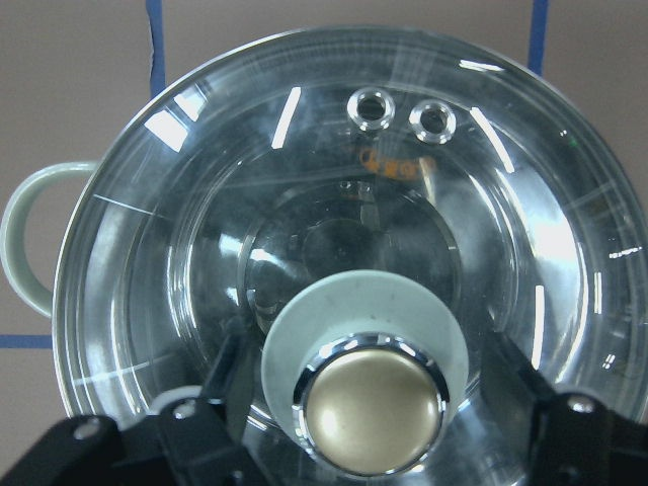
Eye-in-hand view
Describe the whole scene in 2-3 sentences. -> A round transparent lid fills most of the frame, with a pale knob that has a shiny silver ring and a gold top. A pale green loop handle sticks out at the left, and the brownish surface underneath has blue lines on it. Black gripper fingers reach in from the bottom on either side of the knob.
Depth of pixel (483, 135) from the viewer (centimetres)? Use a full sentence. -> Along the camera's viewing axis, pixel (483, 135) is 18.1 cm out.
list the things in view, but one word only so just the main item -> Lid
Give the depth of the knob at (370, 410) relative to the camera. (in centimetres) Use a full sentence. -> The camera is separated from the knob at (370, 410) by 13.0 cm.
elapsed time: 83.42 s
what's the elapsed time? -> The elapsed time is 83.42 s.
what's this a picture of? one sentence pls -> A top-down view of a clear glass lid with a pale, gold-topped knob, with dark gripper fingers at the bottom edge.
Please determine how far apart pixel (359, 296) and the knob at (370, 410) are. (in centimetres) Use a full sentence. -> As the crow flies, pixel (359, 296) to the knob at (370, 410) is 3.4 cm.
